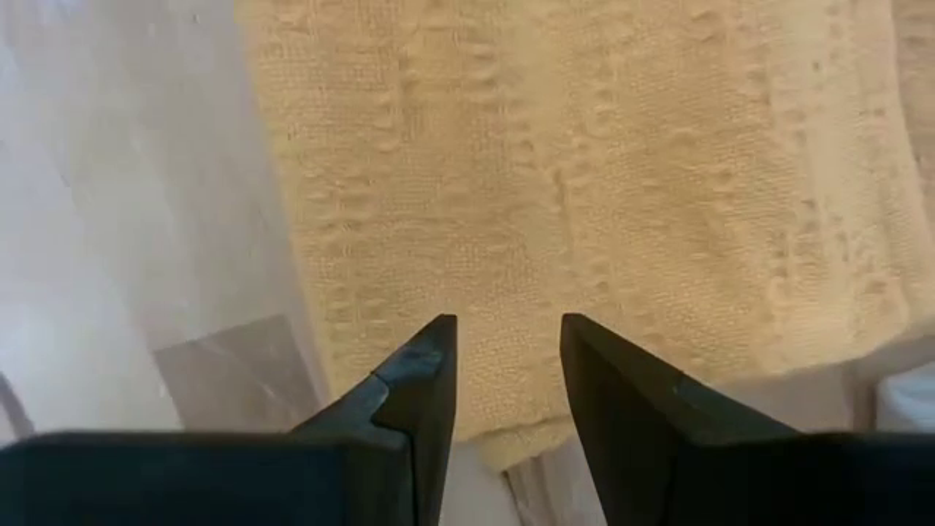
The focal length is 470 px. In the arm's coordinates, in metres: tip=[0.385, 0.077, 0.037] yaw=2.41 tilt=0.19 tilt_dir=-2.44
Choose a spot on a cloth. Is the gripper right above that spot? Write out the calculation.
Cloth: at (624, 161)
Spot straight below the gripper: (501, 308)
Gap right in the picture: about 0.036 m
Gap up in the picture: about 0.043 m
Picture right, in the arm's axes = (cos(yaw), sin(yaw)) = (cos(2.41), sin(2.41)) = (-0.744, 0.668)
Picture up, in the arm's axes = (-sin(yaw), cos(yaw)) = (-0.668, -0.744)
Move = gap right * picture right + gap up * picture up = 0.036 * (-0.744, 0.668) + 0.043 * (-0.668, -0.744) = (-0.056, -0.008) m
Goal = tip + move = (0.385, 0.077) + (-0.056, -0.008) = (0.329, 0.069) m
Length of the move = sqrt((-0.056)^2 + (-0.008)^2) = 0.057 m
Lined up (within 0.02 m)? 0.057 >= 0.02, so no
